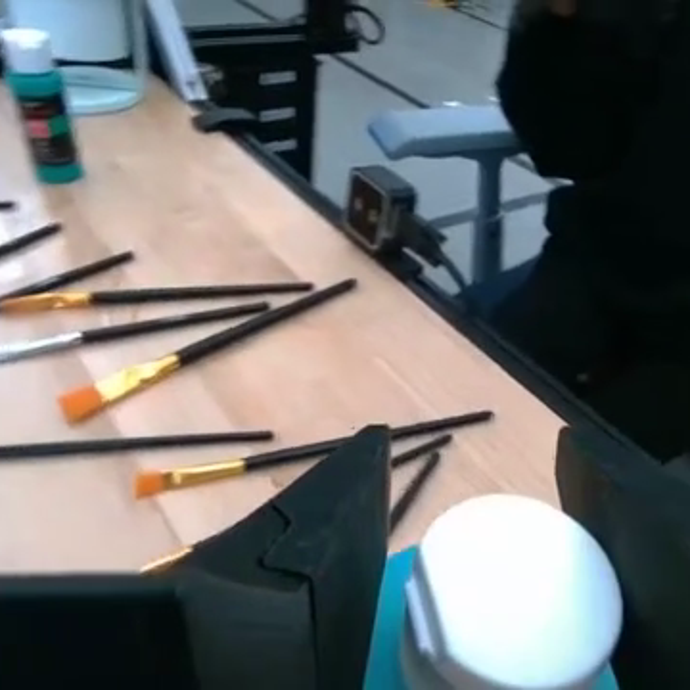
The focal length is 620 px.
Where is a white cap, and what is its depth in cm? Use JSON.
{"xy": [512, 591], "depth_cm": 7.5}
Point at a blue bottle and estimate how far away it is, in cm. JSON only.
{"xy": [29, 69], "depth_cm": 41.1}
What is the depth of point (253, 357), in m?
0.343
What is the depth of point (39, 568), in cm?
23.6
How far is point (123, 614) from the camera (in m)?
0.035
